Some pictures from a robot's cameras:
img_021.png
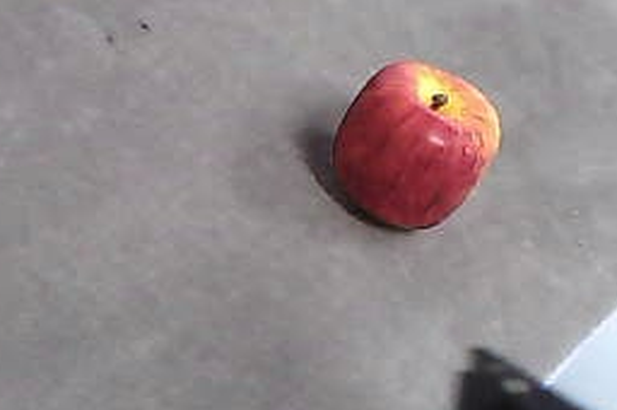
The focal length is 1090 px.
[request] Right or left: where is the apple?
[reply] right
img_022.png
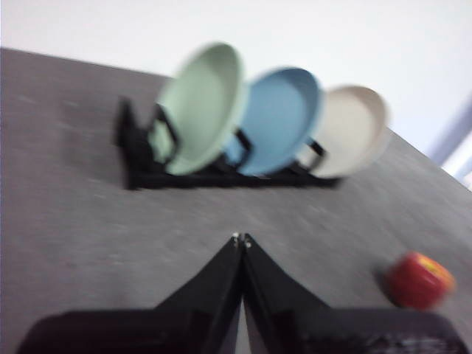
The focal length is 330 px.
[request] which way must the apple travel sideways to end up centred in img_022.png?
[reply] left
